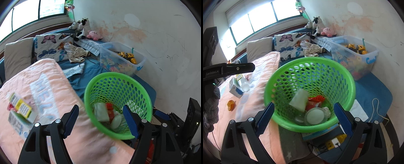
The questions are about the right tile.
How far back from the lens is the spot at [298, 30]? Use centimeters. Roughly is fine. 113 cm
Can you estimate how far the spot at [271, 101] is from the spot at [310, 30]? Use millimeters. 1332 mm
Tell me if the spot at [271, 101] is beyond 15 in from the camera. No
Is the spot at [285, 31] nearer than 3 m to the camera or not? Yes
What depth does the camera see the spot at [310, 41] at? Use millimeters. 1139 mm
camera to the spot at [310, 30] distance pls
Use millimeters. 1133 mm
